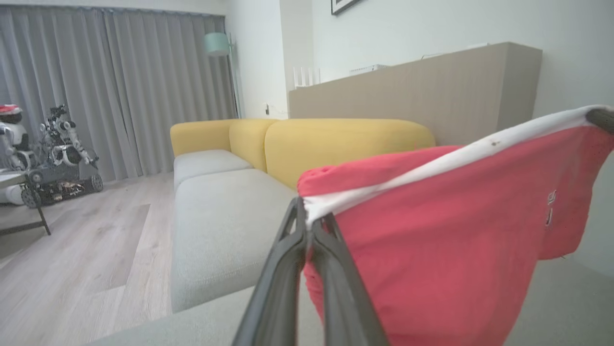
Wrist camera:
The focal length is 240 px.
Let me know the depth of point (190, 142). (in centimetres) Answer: 267.8
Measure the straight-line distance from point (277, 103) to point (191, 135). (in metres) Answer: 1.175
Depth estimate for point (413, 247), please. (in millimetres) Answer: 116
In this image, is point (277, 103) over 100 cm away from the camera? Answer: Yes.
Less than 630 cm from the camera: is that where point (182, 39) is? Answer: Yes.
